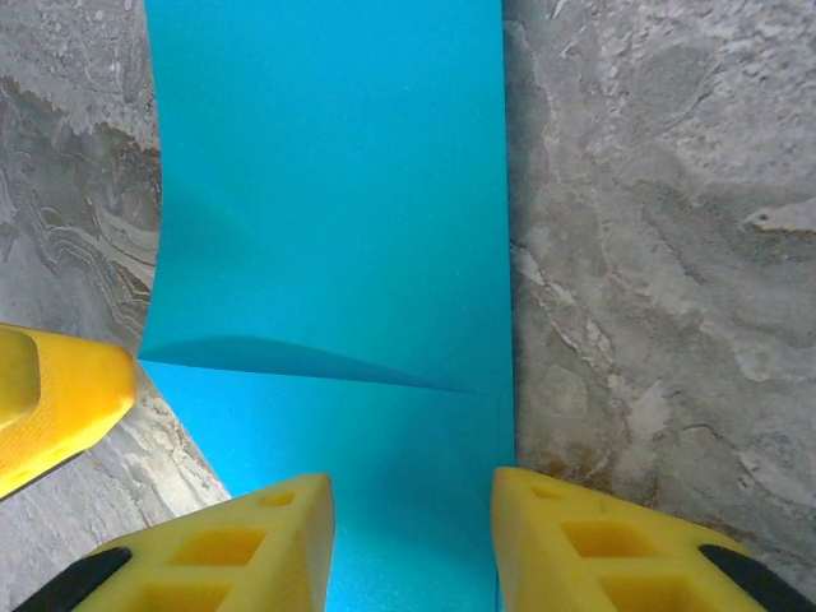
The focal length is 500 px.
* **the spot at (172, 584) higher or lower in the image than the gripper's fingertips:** lower
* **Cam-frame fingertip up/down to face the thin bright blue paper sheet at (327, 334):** up
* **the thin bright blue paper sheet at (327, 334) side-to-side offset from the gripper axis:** 2 centimetres left
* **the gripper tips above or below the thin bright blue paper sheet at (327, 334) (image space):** below
